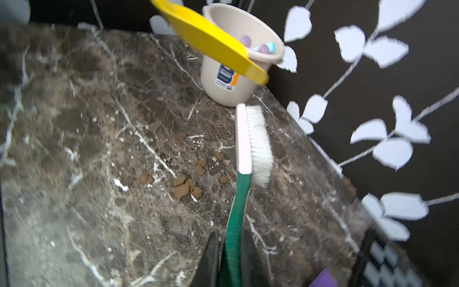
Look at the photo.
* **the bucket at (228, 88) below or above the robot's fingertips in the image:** above
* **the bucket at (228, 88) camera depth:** 17 inches
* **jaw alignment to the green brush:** 1 inch to the right, 1 inch up
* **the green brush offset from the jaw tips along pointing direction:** 2 inches
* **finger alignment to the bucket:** 0 inches to the right, 1 inch up
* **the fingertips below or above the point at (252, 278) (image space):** above
